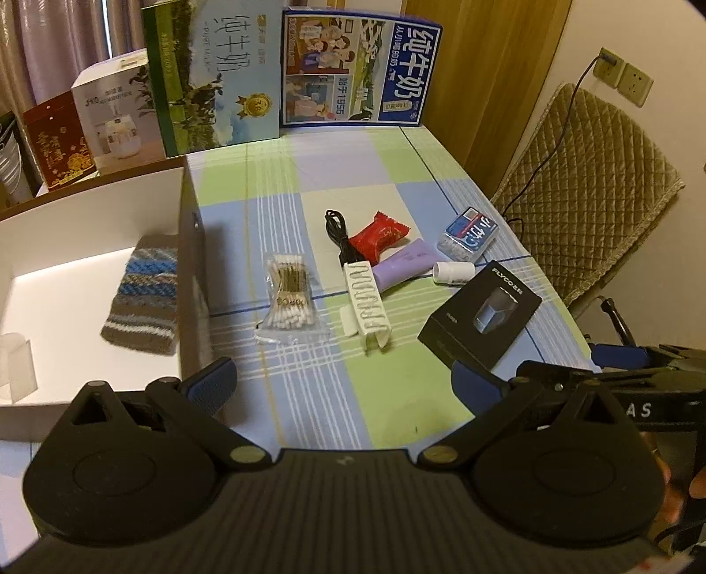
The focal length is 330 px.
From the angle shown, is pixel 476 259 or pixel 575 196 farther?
pixel 575 196

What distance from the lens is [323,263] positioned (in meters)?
0.38

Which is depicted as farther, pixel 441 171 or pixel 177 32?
pixel 441 171

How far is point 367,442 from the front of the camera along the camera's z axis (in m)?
0.27

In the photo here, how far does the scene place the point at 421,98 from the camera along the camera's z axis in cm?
56.7

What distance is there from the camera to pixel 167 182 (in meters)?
0.31

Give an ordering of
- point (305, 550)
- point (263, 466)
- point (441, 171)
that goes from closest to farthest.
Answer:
point (305, 550), point (263, 466), point (441, 171)

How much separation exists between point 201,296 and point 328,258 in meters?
0.16

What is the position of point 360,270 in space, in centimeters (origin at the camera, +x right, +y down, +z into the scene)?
(1.5, -1.1, 33.2)

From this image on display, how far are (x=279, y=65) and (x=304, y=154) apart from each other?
6.17 inches

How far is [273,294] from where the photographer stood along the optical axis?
330 mm

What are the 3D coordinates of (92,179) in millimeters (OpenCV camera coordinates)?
(-274, -110, 266)

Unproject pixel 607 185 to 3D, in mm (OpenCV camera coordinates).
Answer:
(633, -231, 586)

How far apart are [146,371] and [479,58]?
0.89m

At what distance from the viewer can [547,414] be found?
0.251ft

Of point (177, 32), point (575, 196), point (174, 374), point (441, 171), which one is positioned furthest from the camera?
point (575, 196)

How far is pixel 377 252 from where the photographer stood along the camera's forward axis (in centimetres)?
38.3

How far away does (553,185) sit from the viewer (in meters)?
0.75

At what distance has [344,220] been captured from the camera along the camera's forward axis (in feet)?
1.42

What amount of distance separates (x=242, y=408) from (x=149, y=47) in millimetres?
483

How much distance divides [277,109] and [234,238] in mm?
256

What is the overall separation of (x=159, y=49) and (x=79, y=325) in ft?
1.26
